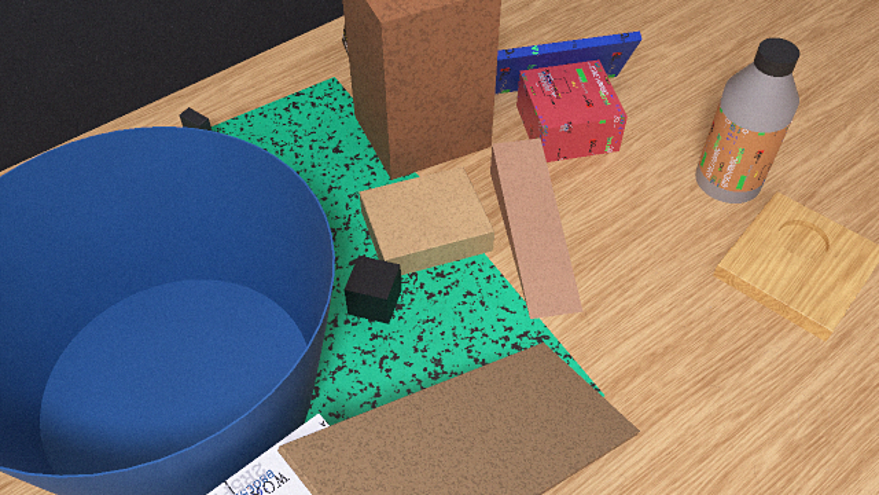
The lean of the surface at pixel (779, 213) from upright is 90 degrees.
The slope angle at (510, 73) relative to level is 65 degrees.
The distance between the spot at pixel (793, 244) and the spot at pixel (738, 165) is 7.8cm.
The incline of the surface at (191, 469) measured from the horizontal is 79 degrees.
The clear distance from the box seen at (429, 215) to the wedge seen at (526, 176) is 1.5cm.
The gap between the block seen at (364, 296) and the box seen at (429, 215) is 0.6cm.
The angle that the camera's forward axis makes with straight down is 38 degrees.
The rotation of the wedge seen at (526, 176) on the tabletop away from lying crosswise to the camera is 81 degrees.
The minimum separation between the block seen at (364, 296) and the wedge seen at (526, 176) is 9.4cm.
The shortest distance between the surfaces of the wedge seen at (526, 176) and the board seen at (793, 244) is 11.2cm.
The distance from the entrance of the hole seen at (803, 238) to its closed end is 0.6cm.
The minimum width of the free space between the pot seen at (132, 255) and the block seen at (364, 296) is 3.0cm.
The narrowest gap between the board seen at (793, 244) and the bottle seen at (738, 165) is 1.3cm.
